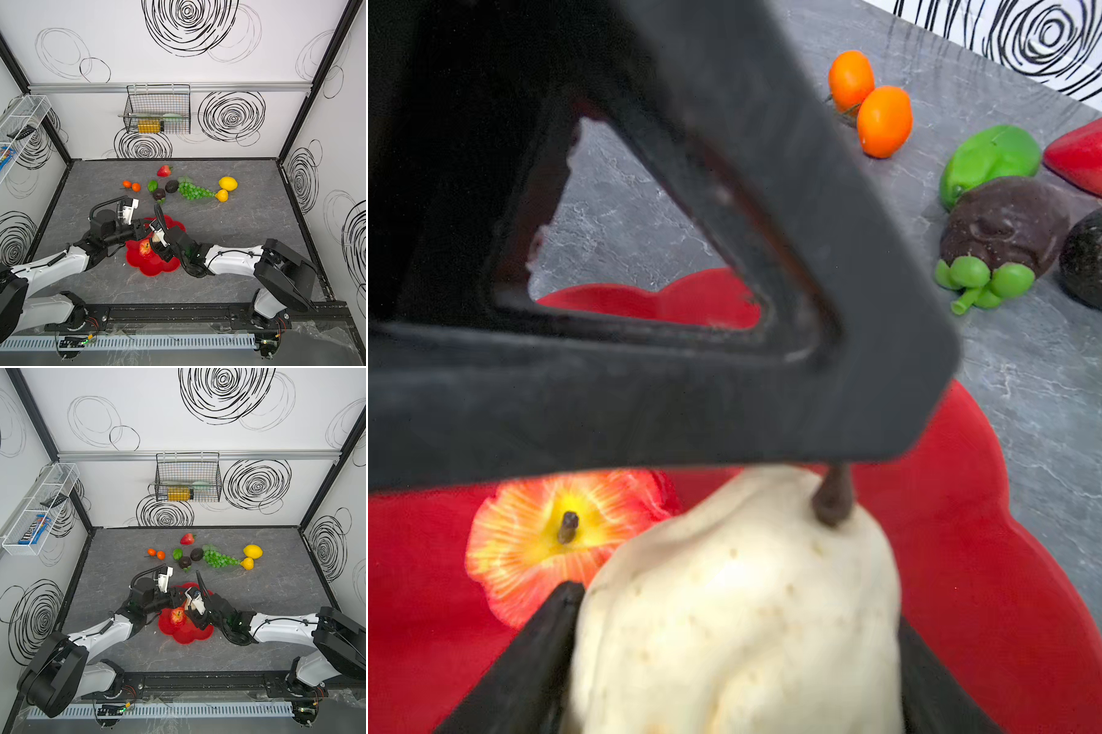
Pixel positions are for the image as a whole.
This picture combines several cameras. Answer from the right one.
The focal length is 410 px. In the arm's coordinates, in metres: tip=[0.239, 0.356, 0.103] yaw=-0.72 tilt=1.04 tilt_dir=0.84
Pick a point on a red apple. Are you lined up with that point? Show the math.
Red apple: pixel (557, 534)
Where the gripper would land, going straight down: (706, 599)
Error right in the picture ~ -0.044 m
Error up in the picture ~ 0.018 m
Picture right, in the arm's axes = (cos(yaw), sin(yaw)) = (cos(-0.72), sin(-0.72)) = (0.752, -0.659)
Picture up, in the arm's axes = (-sin(yaw), cos(yaw)) = (0.659, 0.752)
Move = error right * picture right + error up * picture up = -0.044 * (0.752, -0.659) + 0.018 * (0.659, 0.752) = (-0.021, 0.043) m
Target = tip + move = (0.239, 0.356) + (-0.021, 0.043) = (0.218, 0.399) m
Length of the move = sqrt((-0.021)**2 + 0.043**2) = 0.048 m
Lined up (within 0.02 m)? 0.048 >= 0.02, so no
